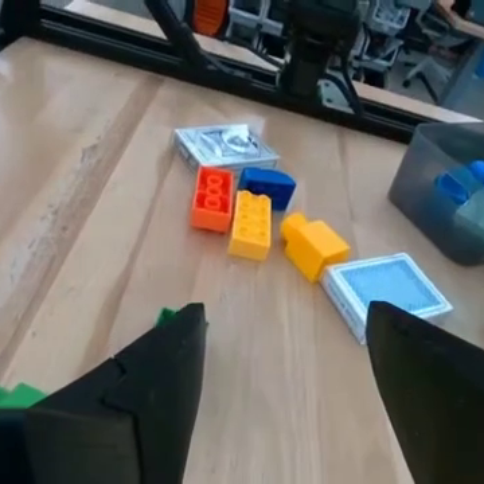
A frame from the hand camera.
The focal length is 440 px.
From the camera's view, the hand is located, with respect to the blue-backed card deck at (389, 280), on the left.
With respect to the red two-stud plastic brick at (215, 180), the fingertips show up on the right side of the frame.
Toward the red two-stud plastic brick at (215, 180), the blue-backed card deck must move in the image in this vertical direction: up.
